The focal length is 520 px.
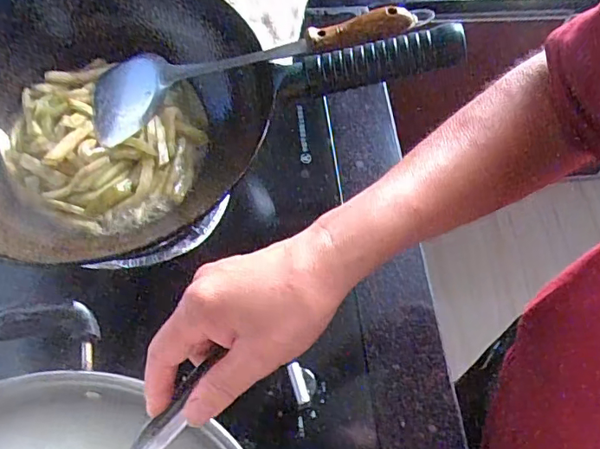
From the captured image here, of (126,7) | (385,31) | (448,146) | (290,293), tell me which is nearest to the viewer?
(290,293)

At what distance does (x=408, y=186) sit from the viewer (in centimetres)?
28.8

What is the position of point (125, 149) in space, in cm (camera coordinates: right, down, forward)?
(-17.0, -7.4, 50.9)

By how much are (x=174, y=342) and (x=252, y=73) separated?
12.30 inches

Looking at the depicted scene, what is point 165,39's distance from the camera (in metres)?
0.57

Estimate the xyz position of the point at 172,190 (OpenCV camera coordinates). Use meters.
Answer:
(-0.123, -0.033, 0.507)

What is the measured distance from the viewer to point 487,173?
0.30m

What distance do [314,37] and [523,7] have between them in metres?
0.50

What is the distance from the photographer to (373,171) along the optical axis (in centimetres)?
63.7

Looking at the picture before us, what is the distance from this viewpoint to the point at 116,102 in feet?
1.72

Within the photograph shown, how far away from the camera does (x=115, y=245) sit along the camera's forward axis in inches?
18.61

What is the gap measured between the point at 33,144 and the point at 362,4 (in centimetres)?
50.0

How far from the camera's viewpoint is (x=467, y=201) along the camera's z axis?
30.8 centimetres

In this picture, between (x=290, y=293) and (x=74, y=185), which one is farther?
(x=74, y=185)

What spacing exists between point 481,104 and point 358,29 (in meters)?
0.20

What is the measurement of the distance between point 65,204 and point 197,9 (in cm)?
23.6

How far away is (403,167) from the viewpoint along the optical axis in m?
0.30

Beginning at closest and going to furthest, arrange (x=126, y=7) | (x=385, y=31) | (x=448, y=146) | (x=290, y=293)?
(x=290, y=293), (x=448, y=146), (x=385, y=31), (x=126, y=7)

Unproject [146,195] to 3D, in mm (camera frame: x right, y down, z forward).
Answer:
(-148, -28, 505)

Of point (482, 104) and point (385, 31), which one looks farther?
point (385, 31)

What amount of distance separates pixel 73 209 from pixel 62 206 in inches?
0.40

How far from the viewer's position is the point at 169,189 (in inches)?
20.06

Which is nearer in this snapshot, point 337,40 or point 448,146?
point 448,146
